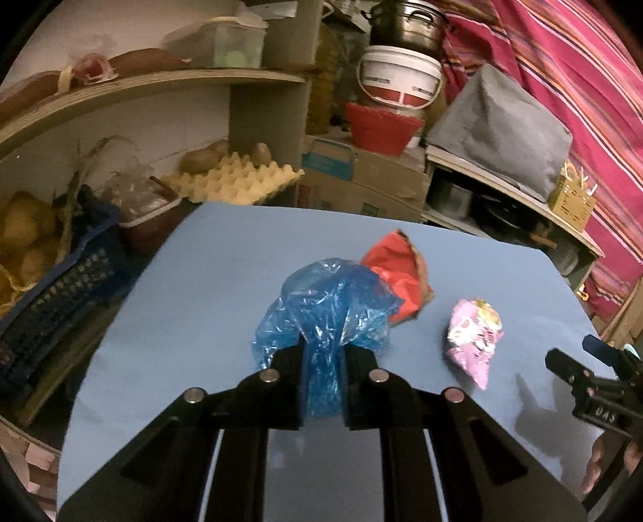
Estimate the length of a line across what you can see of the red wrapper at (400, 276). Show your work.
Actual span ≈ 7.7 cm
Edges: (381, 239), (418, 311)
Span in the image = sqrt((418 - 381)^2 + (311 - 239)^2) = 81 px
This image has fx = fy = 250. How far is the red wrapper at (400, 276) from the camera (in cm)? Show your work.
Depth = focal length * actual span / span in the image = 250 * 7.7 / 81 = 23.8 cm
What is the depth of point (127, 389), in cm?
13.6
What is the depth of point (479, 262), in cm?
32.5
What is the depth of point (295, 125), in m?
0.585
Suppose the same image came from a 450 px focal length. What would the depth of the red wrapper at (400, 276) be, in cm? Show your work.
Depth = focal length * actual span / span in the image = 450 * 7.7 / 81 = 42.8 cm
